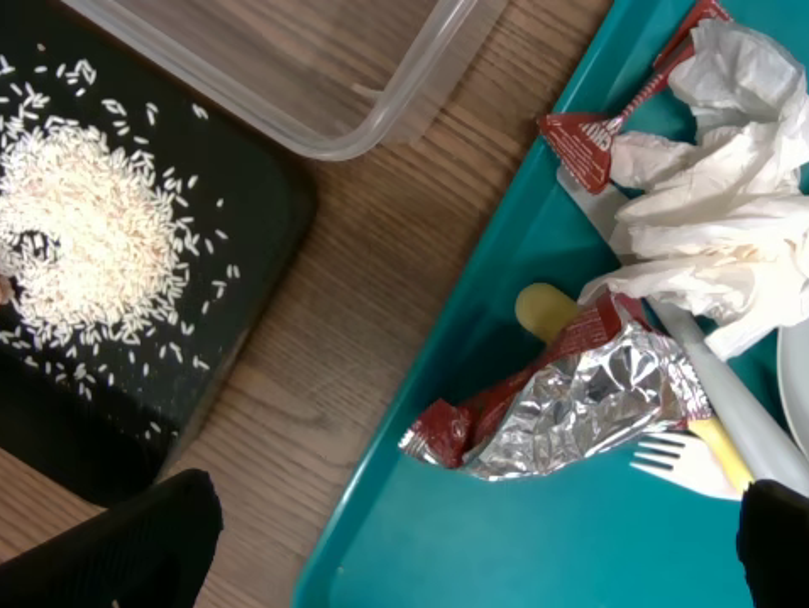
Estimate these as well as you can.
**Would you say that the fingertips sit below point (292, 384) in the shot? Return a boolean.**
True

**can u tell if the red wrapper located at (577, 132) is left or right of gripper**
Right

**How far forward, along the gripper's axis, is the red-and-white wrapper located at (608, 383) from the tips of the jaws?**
About 3.3 in

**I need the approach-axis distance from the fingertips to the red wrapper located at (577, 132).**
About 5.7 in

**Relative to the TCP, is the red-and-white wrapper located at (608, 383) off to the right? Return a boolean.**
True

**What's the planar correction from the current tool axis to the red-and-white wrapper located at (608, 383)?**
1.7 in right, then 1.3 in down

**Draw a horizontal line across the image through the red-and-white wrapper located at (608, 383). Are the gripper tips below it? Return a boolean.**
True

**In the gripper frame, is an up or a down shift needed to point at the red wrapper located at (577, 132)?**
Up

